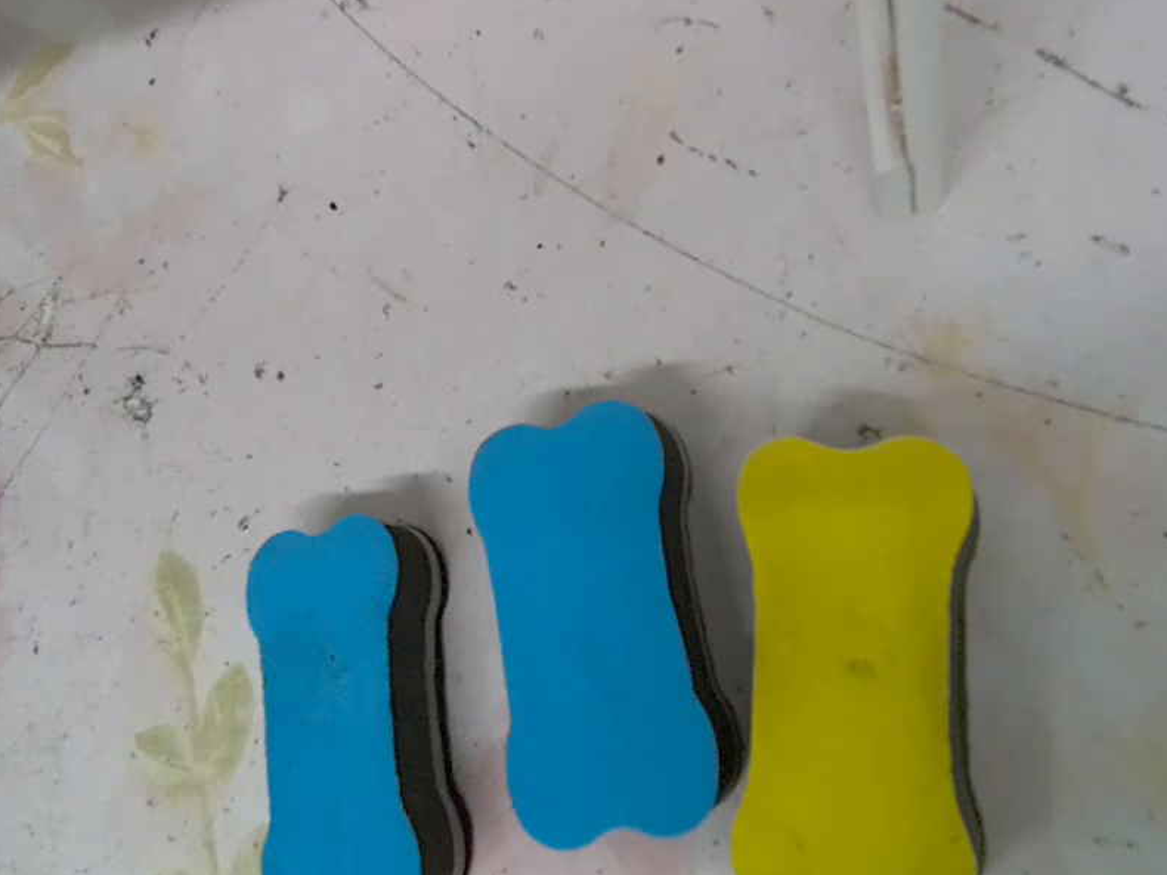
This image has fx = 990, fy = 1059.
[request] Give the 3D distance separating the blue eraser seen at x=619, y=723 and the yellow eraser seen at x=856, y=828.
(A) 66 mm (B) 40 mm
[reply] (B) 40 mm
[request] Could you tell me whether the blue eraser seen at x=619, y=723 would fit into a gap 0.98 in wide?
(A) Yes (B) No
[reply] (B) No
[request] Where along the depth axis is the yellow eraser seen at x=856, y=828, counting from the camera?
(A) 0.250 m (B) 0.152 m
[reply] (B) 0.152 m
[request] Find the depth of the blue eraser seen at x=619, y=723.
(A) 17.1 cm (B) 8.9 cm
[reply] (A) 17.1 cm
